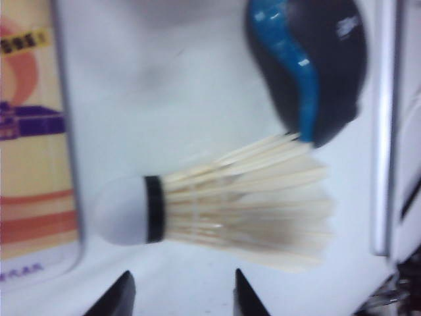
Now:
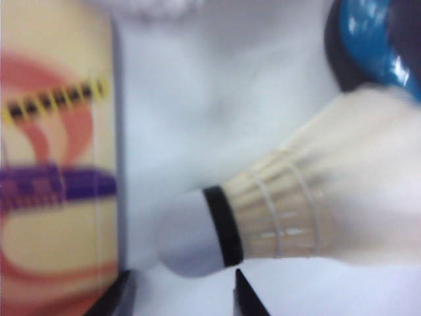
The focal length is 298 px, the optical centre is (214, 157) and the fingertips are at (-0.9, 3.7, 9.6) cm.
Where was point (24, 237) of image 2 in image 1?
out of view
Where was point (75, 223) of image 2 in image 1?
[28, 156]
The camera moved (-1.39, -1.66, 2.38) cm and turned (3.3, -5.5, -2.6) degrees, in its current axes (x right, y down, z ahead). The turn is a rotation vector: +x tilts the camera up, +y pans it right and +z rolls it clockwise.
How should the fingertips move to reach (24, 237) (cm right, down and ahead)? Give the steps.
Same point in image 1: out of view, so can't triangulate
Estimated depth ≈ 8.3 cm
Right of the camera = (x - centre x) · depth / focal length = (24 - 214) · 8.3 / 298 = -5.3 cm
Down from the camera = (y - centre y) · depth / focal length = (237 - 157) · 8.3 / 298 = 2.2 cm
From the fingertips = (right, down, depth) - fingertips = (-5.3, 2.2, 8.3) - (-0.9, 3.7, 9.6) = (-4.4, -1.5, -1.3) cm
Between the fingers? no
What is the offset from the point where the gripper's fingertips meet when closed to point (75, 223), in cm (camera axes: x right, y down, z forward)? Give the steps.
Same point in image 1: (28, 156)
Lens distortion: small
Without the rotation = (28, 156) rotated by (-3.3, 5.5, 2.6) degrees = (65, 165)
Disparity in y = 165 - 223 = -58 px
Pixels from centre = 165 - 157 = 8 px
Depth = (focal length · move down - pixels from centre · move ahead) / disparity = (298 · (-1.66) - 8 · 2.38) / (-58) = (-494.68 - 19.04) / (-58) = -513.72 / (-58) = 8.9 cm
Right of the camera = (x - centre x) · depth / focal length = (75 - 214) · 8.9 / 298 = -4.2 cm
Down from the camera = (y - centre y) · depth / focal length = (223 - 157) · 8.9 / 298 = 2.0 cm
From the fingertips = (right, down, depth) - fingertips = (-4.2, 2.0, 8.9) - (-0.9, 3.7, 9.6) = (-3.3, -1.7, -0.7) cm
Between the fingers? no
